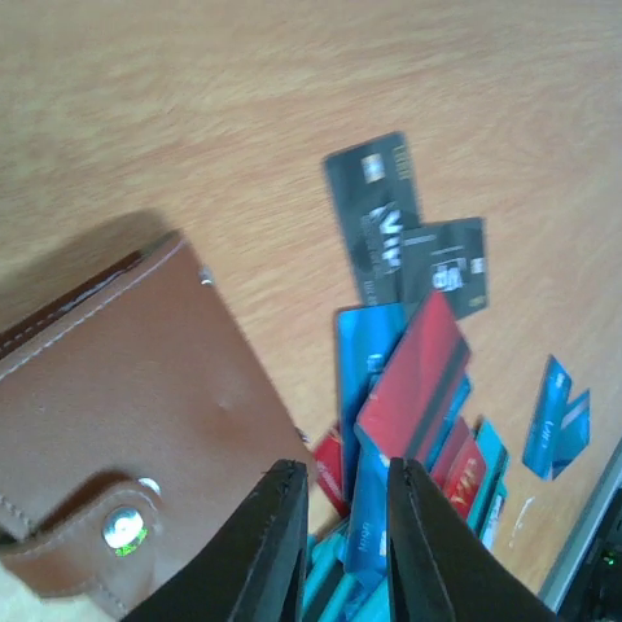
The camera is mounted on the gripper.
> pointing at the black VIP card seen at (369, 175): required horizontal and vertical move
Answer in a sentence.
Along its own axes, the gripper should go toward the black VIP card seen at (369, 175) by 0.3 in right and 1.1 in up.
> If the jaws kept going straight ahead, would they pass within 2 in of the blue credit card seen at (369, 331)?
Yes.
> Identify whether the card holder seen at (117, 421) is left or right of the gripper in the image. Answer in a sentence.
From the hand's current position, the card holder is to the left.
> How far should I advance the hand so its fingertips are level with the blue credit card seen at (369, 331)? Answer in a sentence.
In the gripper's forward direction, the gap from the tips to the blue credit card seen at (369, 331) measures 5.0 in.
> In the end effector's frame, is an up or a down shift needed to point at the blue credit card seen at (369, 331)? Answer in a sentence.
For pointing at the blue credit card seen at (369, 331), the required vertical shift in the end effector's frame is down.
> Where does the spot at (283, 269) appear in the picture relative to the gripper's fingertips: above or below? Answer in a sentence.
In the picture, the spot at (283, 269) is above the gripper's fingertips.
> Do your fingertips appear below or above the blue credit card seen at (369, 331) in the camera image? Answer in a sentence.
The fingertips appear below the blue credit card seen at (369, 331) in the camera image.
